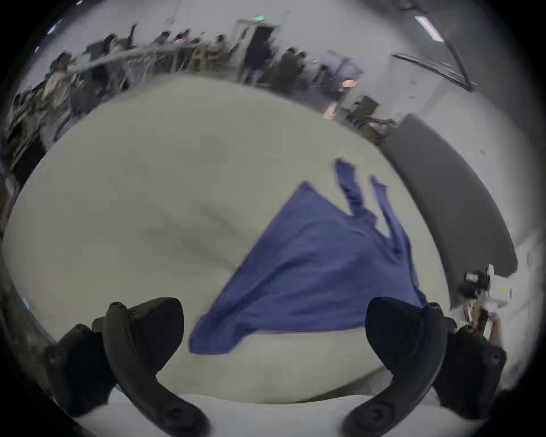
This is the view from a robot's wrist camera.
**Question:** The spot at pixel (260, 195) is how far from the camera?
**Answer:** roughly 36.4 cm

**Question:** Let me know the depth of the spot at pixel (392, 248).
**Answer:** roughly 45.1 cm

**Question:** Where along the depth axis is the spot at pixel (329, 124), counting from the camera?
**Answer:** roughly 106.4 cm

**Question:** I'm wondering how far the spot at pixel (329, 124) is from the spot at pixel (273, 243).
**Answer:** roughly 116.2 cm

